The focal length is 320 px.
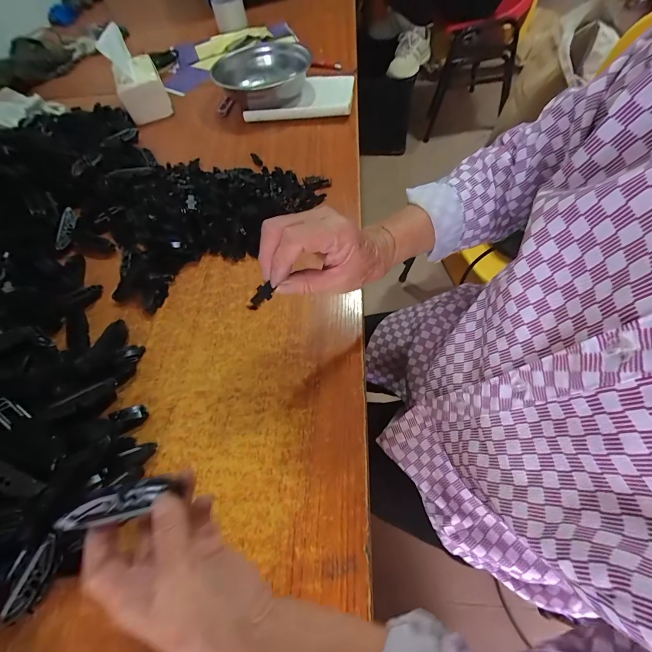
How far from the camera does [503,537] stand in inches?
12.94

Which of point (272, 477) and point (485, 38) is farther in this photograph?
point (485, 38)

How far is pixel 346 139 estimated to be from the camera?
60.8 cm

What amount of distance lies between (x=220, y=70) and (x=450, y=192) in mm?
612

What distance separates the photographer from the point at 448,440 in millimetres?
317

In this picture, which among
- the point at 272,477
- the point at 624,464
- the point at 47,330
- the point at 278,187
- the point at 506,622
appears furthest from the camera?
the point at 506,622

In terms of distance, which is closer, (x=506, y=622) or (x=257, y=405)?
(x=257, y=405)

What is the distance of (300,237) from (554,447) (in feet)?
0.740

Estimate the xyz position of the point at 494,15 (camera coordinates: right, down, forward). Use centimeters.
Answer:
(59.9, -110.0, 113.5)

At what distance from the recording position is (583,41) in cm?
75.7

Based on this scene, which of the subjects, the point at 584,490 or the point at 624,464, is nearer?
the point at 624,464

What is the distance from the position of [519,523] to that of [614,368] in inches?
4.85

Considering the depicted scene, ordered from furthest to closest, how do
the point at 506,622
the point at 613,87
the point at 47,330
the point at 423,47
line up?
the point at 423,47 > the point at 506,622 > the point at 47,330 > the point at 613,87

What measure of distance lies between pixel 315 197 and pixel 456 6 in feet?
3.749

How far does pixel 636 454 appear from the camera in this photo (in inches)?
6.31

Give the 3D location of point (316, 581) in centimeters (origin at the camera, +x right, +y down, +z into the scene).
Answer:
(-0.8, 22.5, 28.2)

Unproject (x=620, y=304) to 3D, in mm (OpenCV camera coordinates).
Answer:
(155, -11, 168)

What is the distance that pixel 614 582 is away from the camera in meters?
0.152

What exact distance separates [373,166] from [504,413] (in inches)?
50.75

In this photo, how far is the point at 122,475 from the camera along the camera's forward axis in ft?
1.060

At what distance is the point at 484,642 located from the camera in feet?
2.167

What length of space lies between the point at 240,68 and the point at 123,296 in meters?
0.569

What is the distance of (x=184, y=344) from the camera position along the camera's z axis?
415 mm
